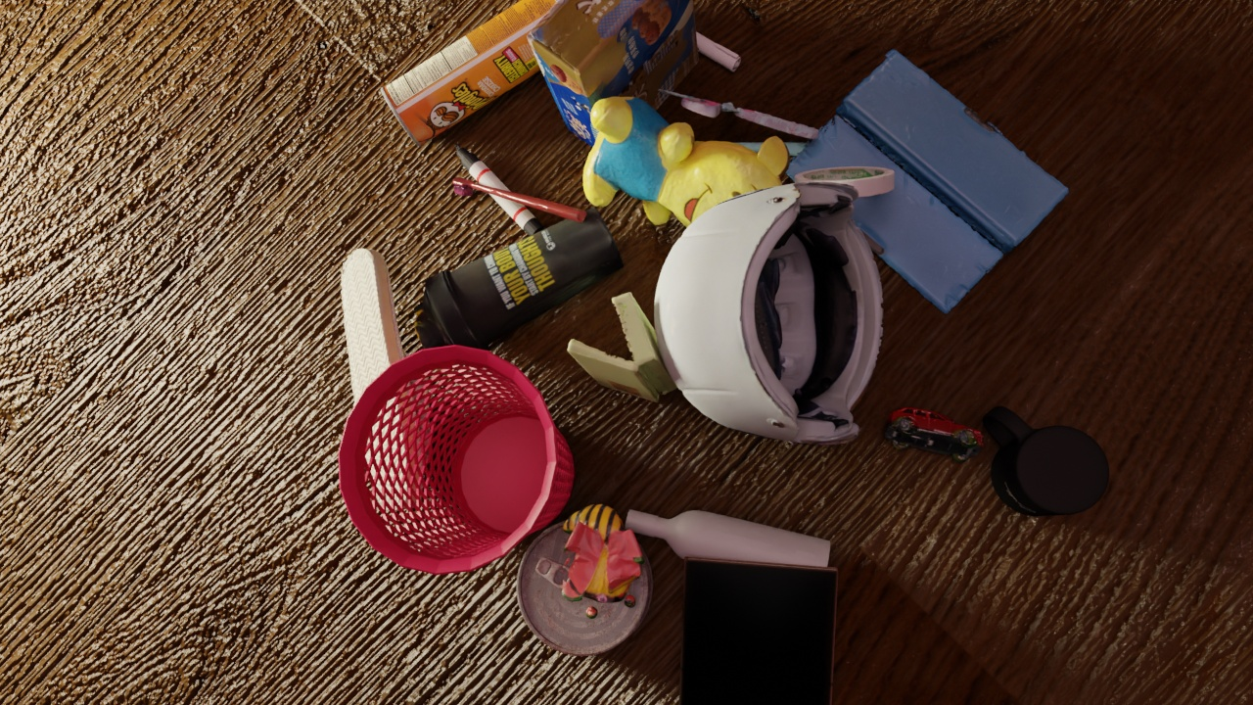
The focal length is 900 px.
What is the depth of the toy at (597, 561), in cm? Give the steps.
Endpoints: (600, 503), (600, 602)
Real size: about 9.3 cm
Apparent size = 602 - 503 = 99 px
Depth = focal length * real size / apparent size = 900 * 9.3 / 99 = 84.5 cm
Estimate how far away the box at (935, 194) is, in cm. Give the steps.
Endpoints: (841, 101), (1010, 251)
Real size: about 23.0 cm
Apparent size = sqrt((1010 - 841)^2 + (251 - 101)^2) = 226 px
Depth = focal length * real size / apparent size = 900 * 23.0 / 226 = 91.6 cm
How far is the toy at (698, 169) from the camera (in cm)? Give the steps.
Endpoints: (589, 114), (787, 167)
Real size: about 20.5 cm
Apparent size = sqrt((787 - 589)^2 + (167 - 114)^2) = 205 px
Depth = focal length * real size / apparent size = 900 * 20.5 / 205 = 90.0 cm
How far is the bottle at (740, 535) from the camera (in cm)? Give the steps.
Endpoints: (628, 528), (829, 543)
Real size: about 19.7 cm
Apparent size = sqrt((829 - 628)^2 + (543 - 528)^2) = 202 px
Depth = focal length * real size / apparent size = 900 * 19.7 / 202 = 87.8 cm
